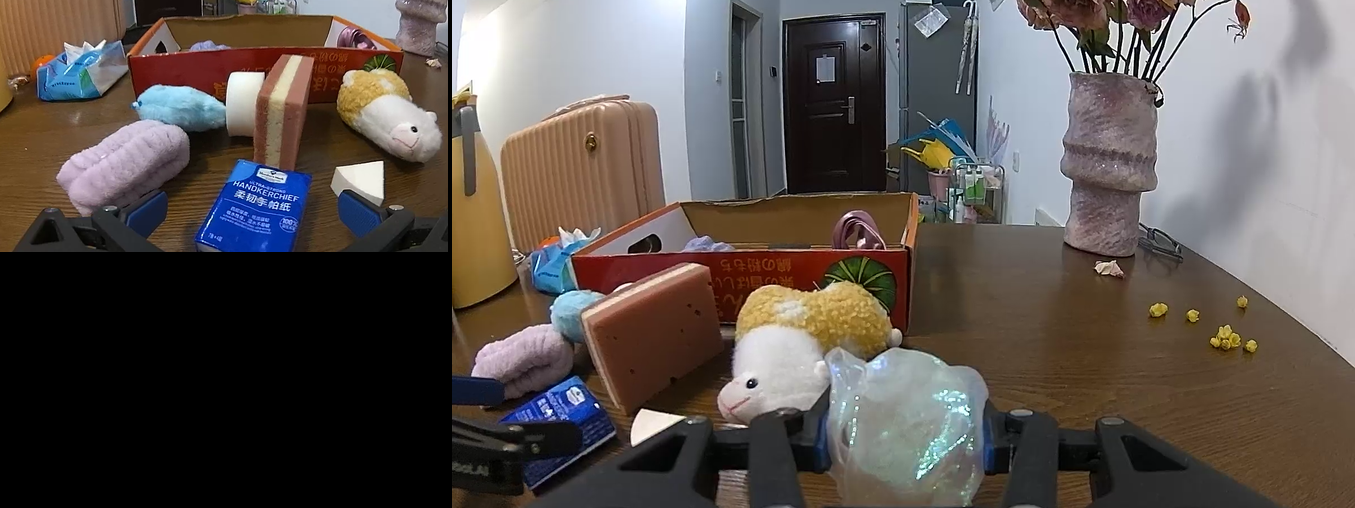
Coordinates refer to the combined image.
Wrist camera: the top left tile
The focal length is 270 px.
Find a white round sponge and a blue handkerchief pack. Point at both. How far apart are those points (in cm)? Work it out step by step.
White round sponge: pixel (242, 102), depth ≈ 22.5 cm
Blue handkerchief pack: pixel (259, 212), depth ≈ 15.4 cm
Offset in the image plane ≈ 7.2 cm
Depth offset = 22.5 - 15.4 = 7.1 cm
Straight-line distance = sqrt(offset in the image plane^2 + depth offset^2) = sqrt(7.2^2 + 7.1^2) = 10.1 cm
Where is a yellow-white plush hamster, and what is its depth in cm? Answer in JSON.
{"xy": [384, 110], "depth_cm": 22.3}
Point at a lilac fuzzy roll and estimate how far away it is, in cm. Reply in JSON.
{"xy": [125, 161], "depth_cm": 16.9}
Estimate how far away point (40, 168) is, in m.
0.208
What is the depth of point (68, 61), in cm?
34.1
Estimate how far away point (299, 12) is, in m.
1.927
